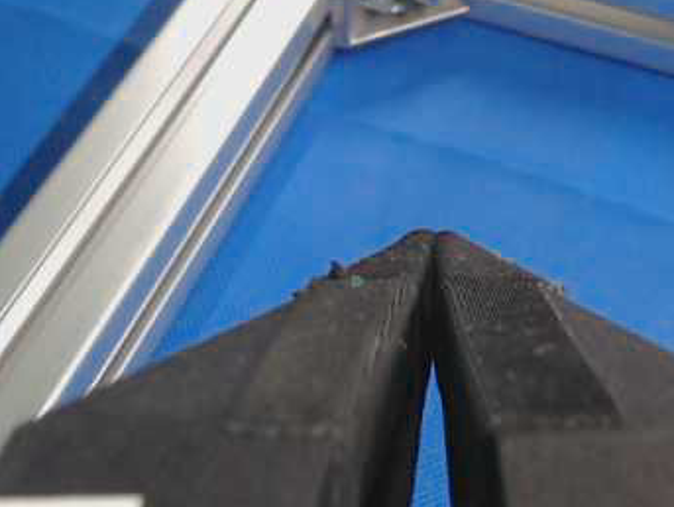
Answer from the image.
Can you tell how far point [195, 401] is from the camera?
8.5 cm
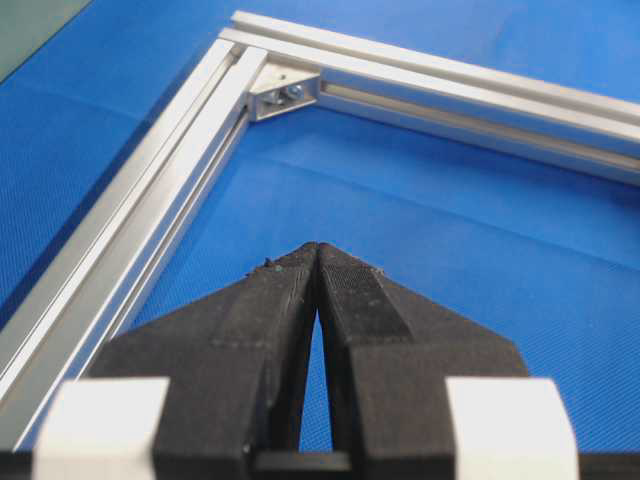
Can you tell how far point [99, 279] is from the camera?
23.8 cm
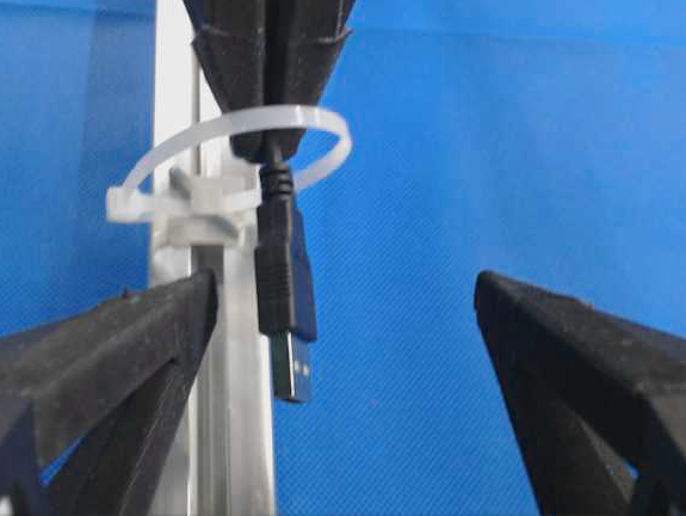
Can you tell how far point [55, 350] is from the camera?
9.3 cm
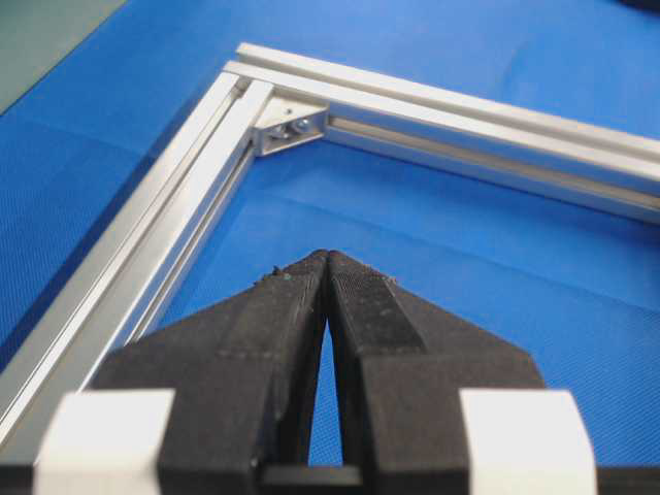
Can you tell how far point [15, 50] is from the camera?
39.1 cm
